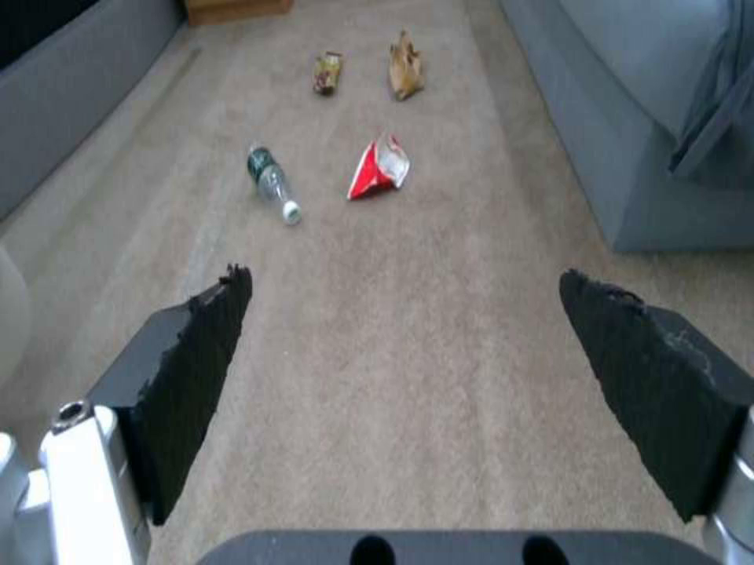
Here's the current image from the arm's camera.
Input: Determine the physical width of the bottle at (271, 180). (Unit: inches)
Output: 2.3 inches
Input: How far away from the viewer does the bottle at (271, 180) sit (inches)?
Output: 29.6 inches
